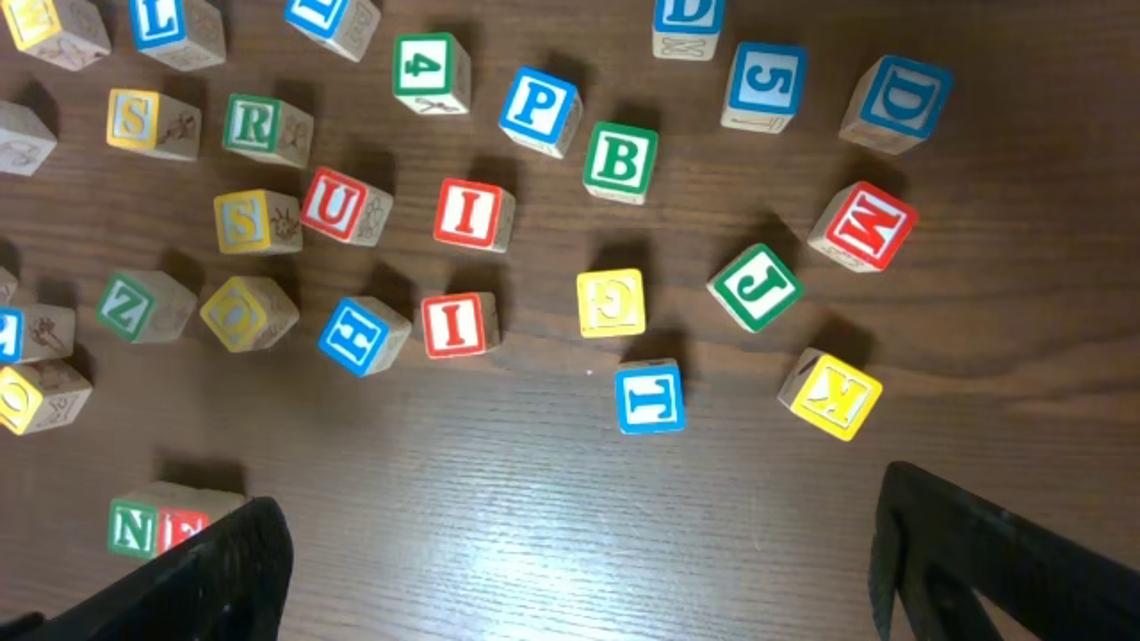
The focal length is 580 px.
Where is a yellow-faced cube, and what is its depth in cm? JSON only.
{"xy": [611, 292], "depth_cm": 27.0}
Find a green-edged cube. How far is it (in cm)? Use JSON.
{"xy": [757, 287], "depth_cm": 25.9}
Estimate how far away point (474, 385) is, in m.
0.313
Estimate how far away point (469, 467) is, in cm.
31.5
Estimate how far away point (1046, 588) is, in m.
0.062
